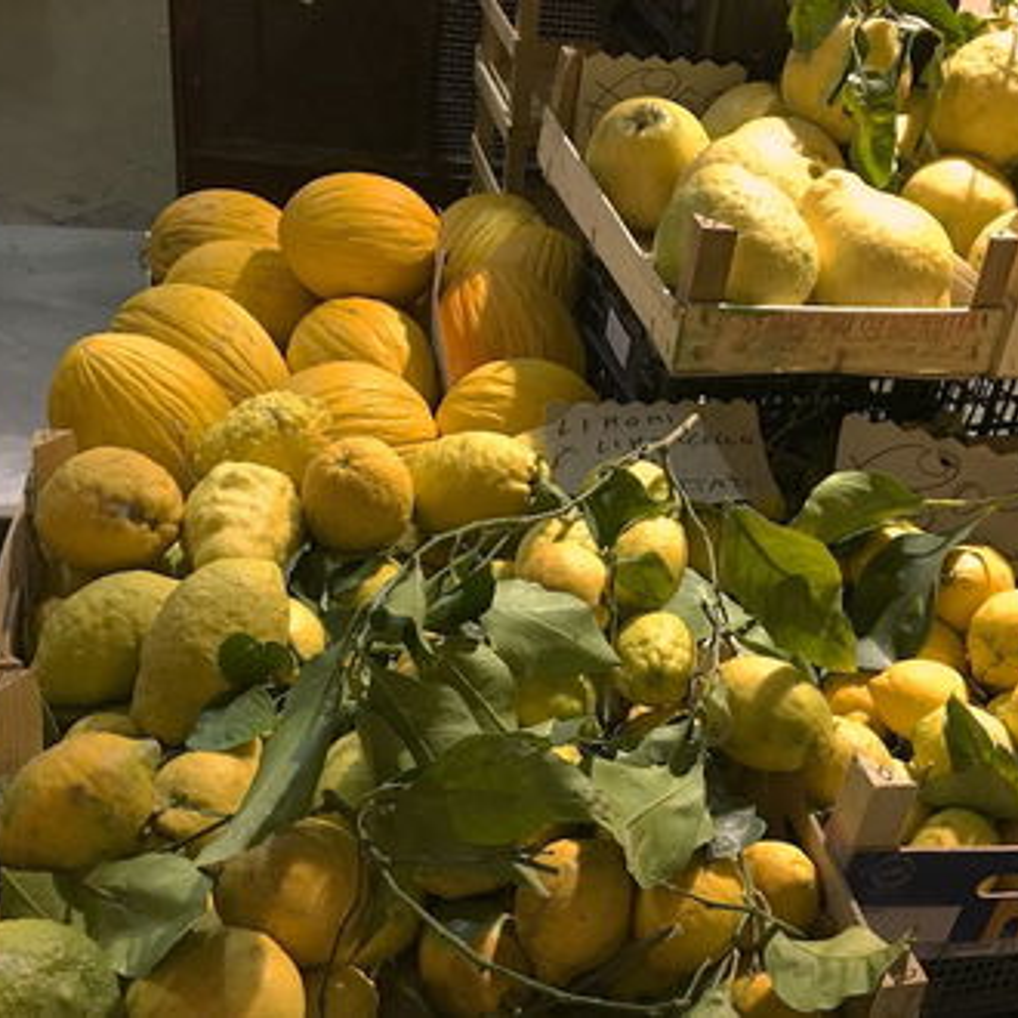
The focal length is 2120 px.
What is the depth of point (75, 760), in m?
1.383
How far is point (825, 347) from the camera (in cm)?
162.5
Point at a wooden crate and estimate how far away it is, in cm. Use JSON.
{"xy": [707, 273], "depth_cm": 155.6}
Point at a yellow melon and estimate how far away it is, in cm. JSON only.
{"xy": [137, 399], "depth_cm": 177.7}
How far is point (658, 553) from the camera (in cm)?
157.7
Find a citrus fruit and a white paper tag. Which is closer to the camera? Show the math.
Citrus fruit: at (575, 908), depth ≈ 140.3 cm
White paper tag: at (689, 458), depth ≈ 173.9 cm
Comparison: 140.3 < 173.9
Closer to the camera: citrus fruit
